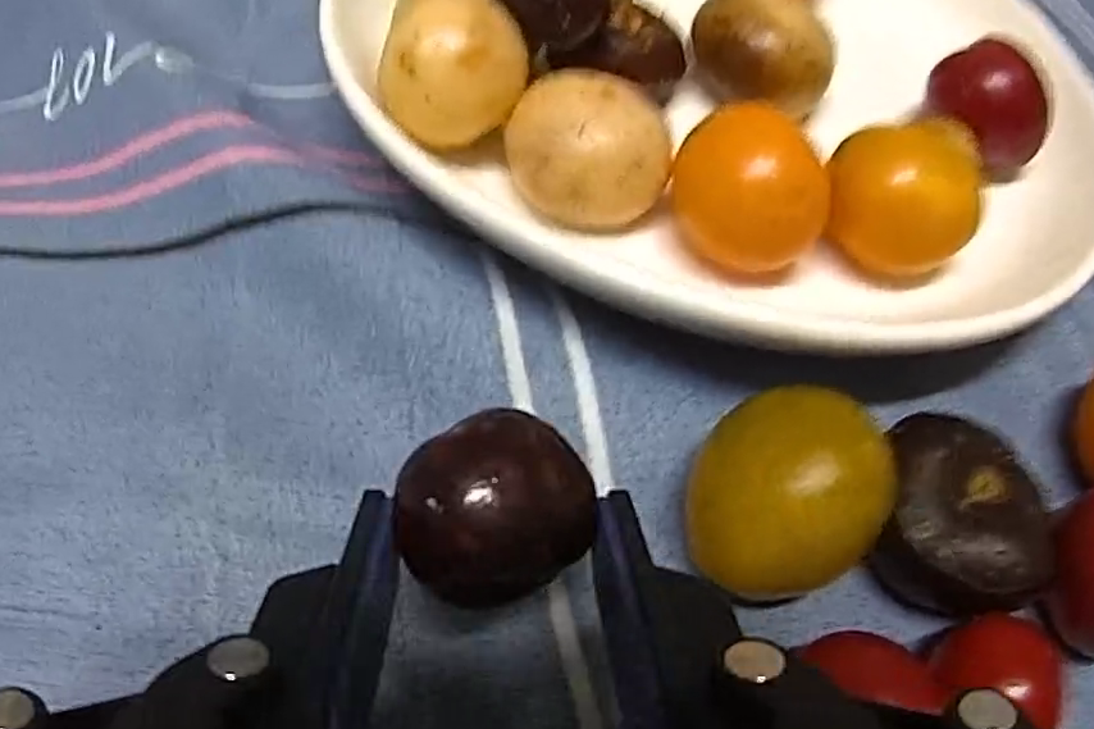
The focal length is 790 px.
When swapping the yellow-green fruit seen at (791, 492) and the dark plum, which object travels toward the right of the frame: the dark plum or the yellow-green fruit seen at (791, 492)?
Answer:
the dark plum
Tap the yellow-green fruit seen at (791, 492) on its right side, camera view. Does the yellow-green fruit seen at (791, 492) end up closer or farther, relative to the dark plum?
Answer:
closer
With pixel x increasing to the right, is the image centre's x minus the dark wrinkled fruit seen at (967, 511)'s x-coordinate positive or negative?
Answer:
negative
